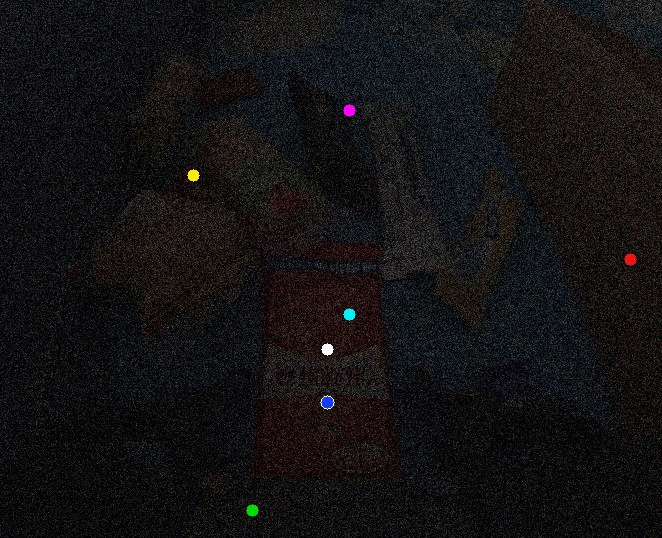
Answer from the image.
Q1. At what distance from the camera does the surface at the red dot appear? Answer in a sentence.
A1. The distance between the lens and the surface at the red dot is 16.1 centimetres.

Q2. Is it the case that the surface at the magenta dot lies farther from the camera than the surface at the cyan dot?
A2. yes

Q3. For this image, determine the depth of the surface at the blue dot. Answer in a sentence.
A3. The depth of the surface at the blue dot is 15.2 centimetres.

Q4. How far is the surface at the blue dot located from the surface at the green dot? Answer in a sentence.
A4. distance from the surface at the blue dot to the surface at the green dot is roughly 10.2 centimetres

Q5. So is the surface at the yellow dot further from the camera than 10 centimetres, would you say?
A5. yes

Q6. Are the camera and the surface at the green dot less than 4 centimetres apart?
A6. no

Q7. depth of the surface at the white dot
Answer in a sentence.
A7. In camera coordinates, the surface at the white dot has a depth of 16.9 centimetres.

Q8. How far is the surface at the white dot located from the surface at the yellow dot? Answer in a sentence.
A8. The real-world distance between the surface at the white dot and the surface at the yellow dot is approximately 14.2 centimetres.

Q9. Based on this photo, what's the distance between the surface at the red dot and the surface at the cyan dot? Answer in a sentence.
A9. The straight-line distance between the surface at the red dot and the surface at the cyan dot is 16.0 centimetres.

